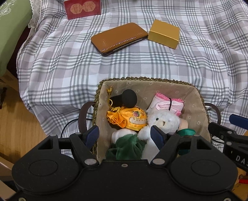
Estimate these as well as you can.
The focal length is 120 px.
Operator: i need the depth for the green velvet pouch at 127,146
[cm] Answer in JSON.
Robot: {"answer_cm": 19.2}
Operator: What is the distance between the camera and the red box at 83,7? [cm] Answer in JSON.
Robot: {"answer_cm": 30.6}
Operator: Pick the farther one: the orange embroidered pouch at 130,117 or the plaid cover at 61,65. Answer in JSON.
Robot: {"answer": "plaid cover"}
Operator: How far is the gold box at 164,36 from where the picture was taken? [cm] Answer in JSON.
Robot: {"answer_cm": 26.0}
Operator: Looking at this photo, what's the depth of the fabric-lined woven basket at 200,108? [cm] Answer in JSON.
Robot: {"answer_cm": 22.7}
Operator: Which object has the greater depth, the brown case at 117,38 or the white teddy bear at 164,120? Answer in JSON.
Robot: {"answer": "brown case"}
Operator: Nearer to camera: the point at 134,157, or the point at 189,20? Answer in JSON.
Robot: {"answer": "point at 134,157"}
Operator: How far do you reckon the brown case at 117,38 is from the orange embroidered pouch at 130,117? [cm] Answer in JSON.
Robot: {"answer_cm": 20.6}
